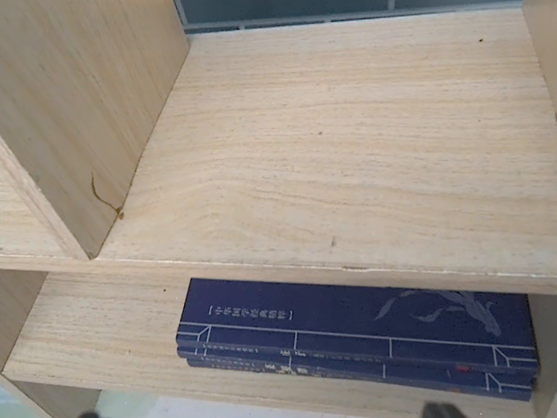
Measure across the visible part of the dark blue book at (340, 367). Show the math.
Actual size: about 16.5 cm
Opposite edges: (213, 354), (531, 387)
Size in the image = sqrt((531 - 213)^2 + (387 - 354)^2) = 320 px
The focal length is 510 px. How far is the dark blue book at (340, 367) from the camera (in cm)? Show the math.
Distance = focal length * actual size / size in the image = 510 * 16.5 / 320 = 26.3 cm
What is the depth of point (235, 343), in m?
0.285
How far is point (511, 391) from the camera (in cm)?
25.2
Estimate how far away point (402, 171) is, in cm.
21.1
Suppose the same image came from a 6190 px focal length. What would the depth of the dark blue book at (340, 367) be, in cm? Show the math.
Distance = focal length * actual size / size in the image = 6190 * 16.5 / 320 = 319.2 cm
